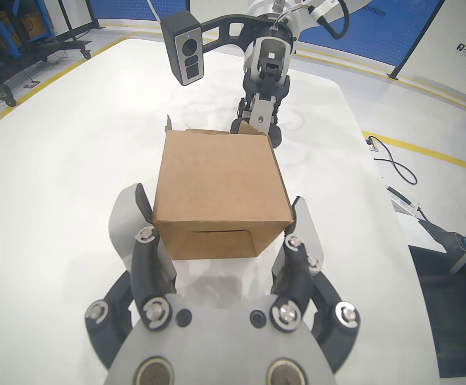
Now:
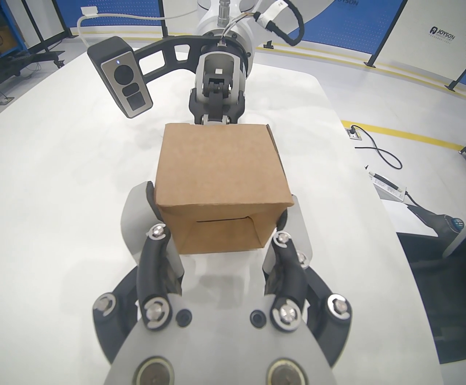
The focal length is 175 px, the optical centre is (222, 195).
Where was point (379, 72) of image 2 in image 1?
[401, 85]
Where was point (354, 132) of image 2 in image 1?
[371, 143]
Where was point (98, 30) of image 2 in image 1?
[124, 23]
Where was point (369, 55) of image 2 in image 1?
[392, 67]
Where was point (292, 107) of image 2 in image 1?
[312, 110]
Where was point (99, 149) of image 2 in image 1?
[132, 133]
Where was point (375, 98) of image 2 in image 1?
[396, 110]
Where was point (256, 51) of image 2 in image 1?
hidden
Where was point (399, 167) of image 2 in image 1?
[414, 182]
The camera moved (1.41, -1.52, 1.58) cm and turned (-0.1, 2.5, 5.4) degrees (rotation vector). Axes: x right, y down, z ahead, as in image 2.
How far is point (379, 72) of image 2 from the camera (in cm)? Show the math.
Match in image 1: (401, 85)
Lens distortion: too large to triangulate
Depth by eye ≈ 221.1 cm
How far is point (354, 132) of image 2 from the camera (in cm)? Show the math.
Match in image 1: (371, 143)
Lens distortion: too large to triangulate
Depth by eye ≈ 134.4 cm
